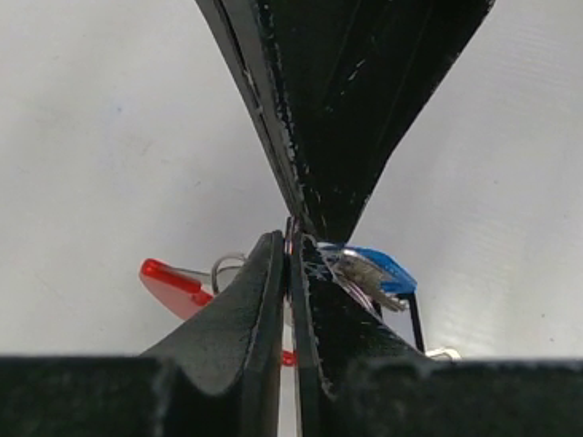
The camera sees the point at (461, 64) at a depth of 0.366 meters.
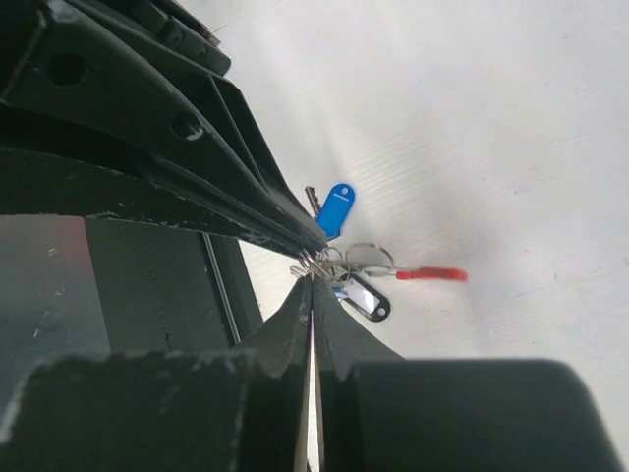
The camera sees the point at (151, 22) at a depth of 0.119 meters.
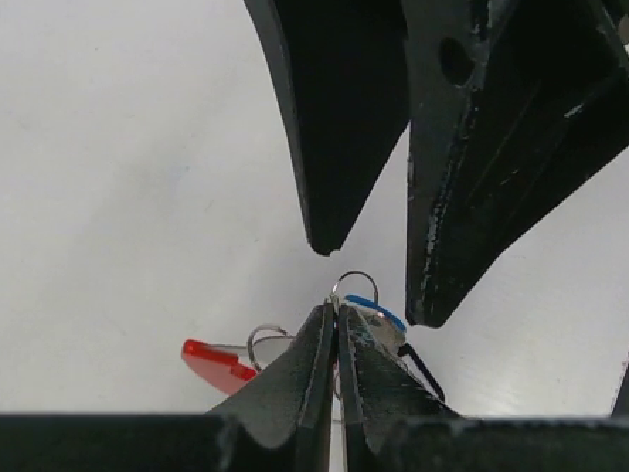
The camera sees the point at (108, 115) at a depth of 0.423 meters.
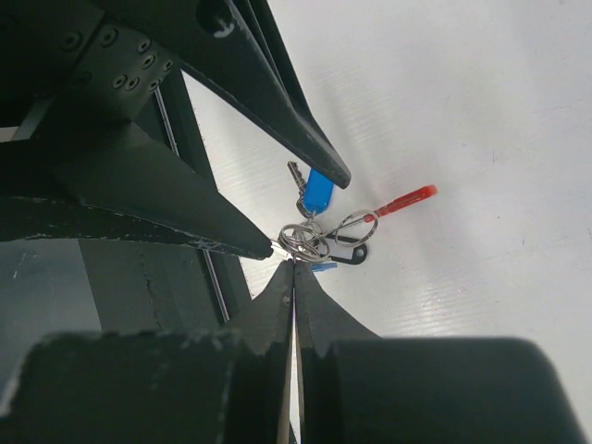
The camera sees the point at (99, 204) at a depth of 0.104 meters.
